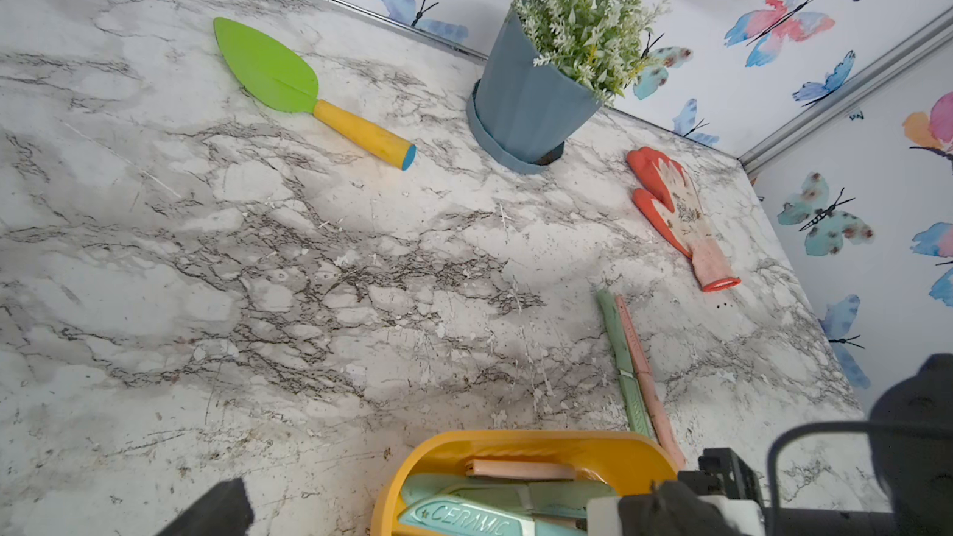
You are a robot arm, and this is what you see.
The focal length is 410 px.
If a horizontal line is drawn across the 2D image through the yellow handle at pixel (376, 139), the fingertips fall below it.
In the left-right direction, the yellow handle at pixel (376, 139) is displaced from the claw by 6.1 cm to the left.
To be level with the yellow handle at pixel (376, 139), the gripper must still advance 33.3 cm.
